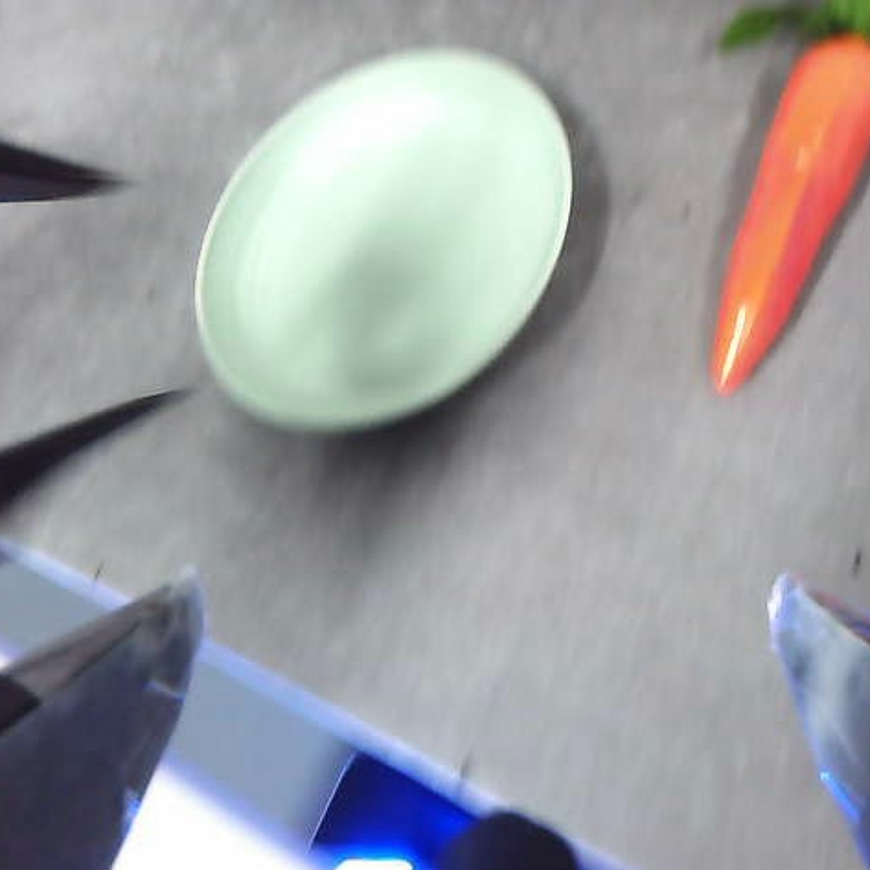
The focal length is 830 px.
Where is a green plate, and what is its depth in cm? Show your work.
Location: (389, 230)
Edges: (230, 394), (536, 88)
Span in pixels = sqrt((536 - 230)^2 + (394 - 88)^2) = 433 px
Actual span: about 20.6 cm
Depth = focal length * actual span / span in pixels = 830 * 20.6 / 433 = 39.5 cm
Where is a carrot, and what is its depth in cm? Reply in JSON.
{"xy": [830, 114], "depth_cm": 32.0}
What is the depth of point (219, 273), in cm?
44.6
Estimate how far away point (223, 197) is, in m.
0.446
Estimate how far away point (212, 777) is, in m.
0.356
